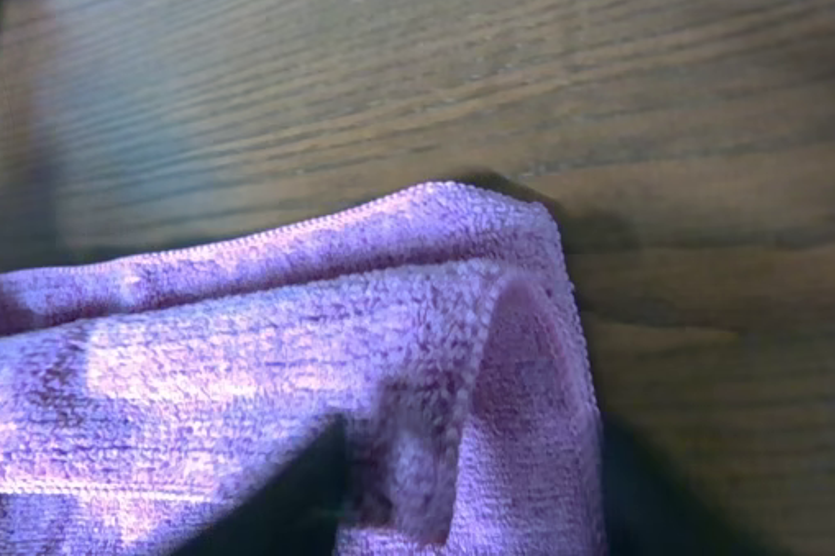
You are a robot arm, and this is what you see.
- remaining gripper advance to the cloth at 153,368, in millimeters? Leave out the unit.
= 49
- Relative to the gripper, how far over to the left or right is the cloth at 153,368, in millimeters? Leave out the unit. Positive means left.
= 88
